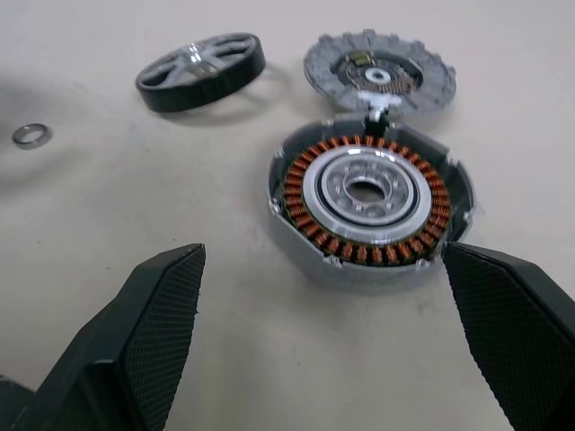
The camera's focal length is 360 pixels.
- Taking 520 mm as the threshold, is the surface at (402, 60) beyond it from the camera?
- no
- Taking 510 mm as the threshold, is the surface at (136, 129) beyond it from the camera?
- no
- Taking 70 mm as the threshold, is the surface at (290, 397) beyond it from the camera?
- yes
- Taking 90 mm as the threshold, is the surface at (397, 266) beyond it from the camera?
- yes
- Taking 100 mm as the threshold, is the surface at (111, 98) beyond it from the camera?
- yes
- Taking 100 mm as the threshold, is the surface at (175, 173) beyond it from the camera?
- yes
